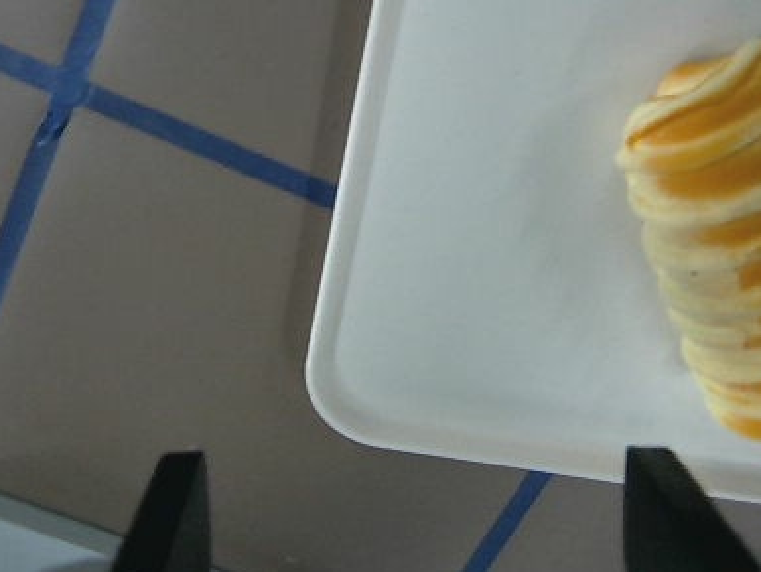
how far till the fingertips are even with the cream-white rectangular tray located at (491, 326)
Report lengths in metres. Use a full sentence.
Projected onto the approach axis, the distance from the fingertips to the cream-white rectangular tray comes to 0.192 m.

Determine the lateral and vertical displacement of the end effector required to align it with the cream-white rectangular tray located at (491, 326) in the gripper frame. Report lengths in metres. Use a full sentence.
The alignment correction needed for the cream-white rectangular tray located at (491, 326) in the gripper frame is 0.044 m right and 0.029 m down.

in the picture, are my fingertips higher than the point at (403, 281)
No.

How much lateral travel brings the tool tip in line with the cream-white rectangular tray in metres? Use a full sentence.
The left/right displacement of the cream-white rectangular tray relative to the tool tip is 0.044 m right.

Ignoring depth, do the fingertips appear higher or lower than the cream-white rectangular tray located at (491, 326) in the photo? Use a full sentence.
In the photo, the fingertips appear lower than the cream-white rectangular tray located at (491, 326).

